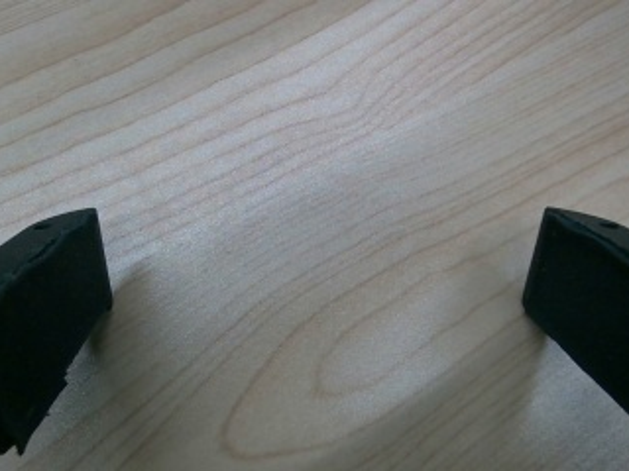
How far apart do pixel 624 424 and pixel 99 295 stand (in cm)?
10.8

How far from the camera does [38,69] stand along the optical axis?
0.377 ft

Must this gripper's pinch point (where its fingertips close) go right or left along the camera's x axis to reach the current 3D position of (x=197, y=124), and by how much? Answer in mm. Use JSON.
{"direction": "left", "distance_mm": 34}

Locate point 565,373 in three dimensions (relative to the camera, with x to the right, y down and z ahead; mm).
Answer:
(53, 29, 93)

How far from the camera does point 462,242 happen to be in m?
0.104

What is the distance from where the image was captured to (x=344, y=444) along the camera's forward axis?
85 millimetres

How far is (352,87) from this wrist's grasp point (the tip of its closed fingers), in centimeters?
4.5

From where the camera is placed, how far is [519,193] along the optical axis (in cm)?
11.0

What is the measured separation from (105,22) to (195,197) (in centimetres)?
6.7

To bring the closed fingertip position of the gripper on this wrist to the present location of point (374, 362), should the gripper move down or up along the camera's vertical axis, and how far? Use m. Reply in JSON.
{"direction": "down", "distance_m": 0.025}

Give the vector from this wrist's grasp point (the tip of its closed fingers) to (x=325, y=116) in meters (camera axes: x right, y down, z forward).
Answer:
(0.000, -0.034, 0.003)

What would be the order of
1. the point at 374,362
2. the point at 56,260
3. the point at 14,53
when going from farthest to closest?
the point at 14,53, the point at 374,362, the point at 56,260

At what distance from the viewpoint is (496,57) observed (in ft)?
0.417

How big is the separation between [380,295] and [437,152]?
42 mm

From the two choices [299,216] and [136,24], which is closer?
[299,216]

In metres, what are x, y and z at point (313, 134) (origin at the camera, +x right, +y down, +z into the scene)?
(0.000, -0.027, 0.112)

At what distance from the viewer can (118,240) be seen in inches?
3.84

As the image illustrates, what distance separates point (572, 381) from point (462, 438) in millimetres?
27

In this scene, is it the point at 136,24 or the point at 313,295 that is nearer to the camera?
the point at 313,295

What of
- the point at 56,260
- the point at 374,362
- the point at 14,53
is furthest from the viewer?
the point at 14,53

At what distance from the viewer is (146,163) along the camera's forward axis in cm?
10.6

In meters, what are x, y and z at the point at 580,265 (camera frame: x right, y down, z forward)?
(0.045, 0.005, 0.075)

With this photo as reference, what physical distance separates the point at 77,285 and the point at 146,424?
0.107 ft

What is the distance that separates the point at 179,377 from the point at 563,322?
0.075 metres

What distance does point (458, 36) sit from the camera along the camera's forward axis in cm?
13.0

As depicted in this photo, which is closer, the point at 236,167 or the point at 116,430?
the point at 116,430

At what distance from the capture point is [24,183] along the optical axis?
0.332 ft
